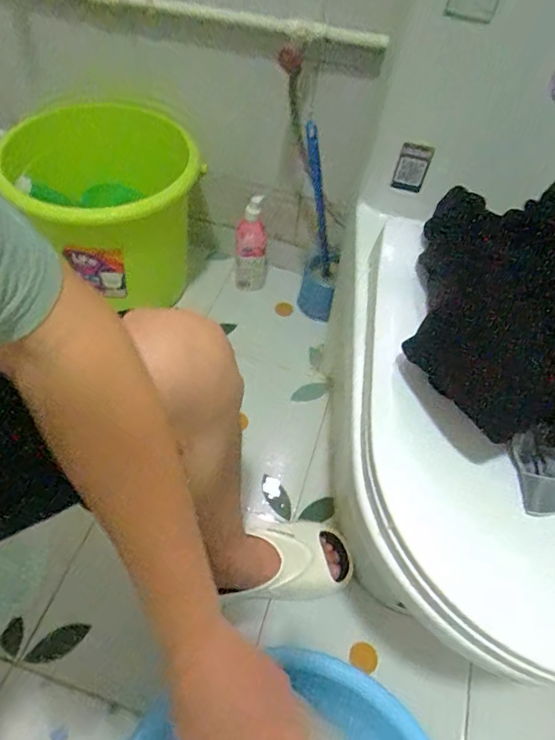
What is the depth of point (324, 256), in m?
0.863
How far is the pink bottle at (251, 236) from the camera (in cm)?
101.7
